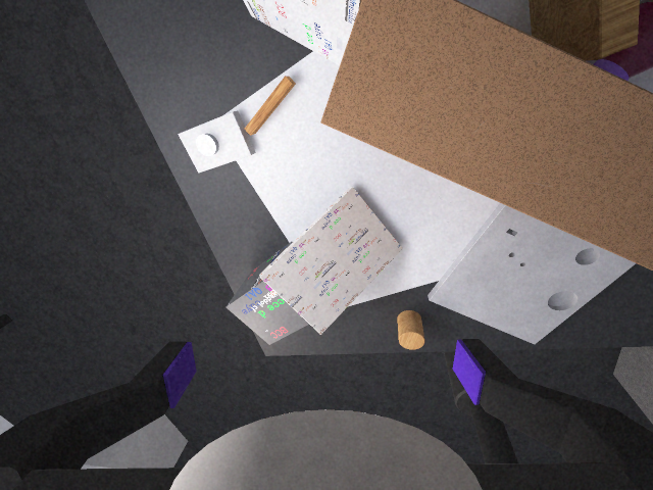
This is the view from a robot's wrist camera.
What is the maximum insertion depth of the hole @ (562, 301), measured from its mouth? 8 mm
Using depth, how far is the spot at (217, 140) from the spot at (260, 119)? 64 mm
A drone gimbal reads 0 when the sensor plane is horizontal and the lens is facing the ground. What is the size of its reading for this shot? 32 degrees
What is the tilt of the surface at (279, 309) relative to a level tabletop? 0 degrees
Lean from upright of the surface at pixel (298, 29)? 18 degrees
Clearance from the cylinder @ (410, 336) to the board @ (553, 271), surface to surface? 37 mm
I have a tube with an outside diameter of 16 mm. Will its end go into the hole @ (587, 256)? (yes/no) Yes
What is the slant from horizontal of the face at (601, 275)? 0 degrees
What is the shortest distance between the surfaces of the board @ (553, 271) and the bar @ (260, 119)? 275 mm
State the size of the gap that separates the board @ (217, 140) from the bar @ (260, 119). 6 mm
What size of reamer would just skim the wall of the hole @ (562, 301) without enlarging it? 34 mm
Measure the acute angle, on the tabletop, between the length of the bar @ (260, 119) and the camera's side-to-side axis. 44 degrees
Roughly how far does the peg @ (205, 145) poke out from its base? 8 mm
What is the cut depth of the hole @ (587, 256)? 11 mm
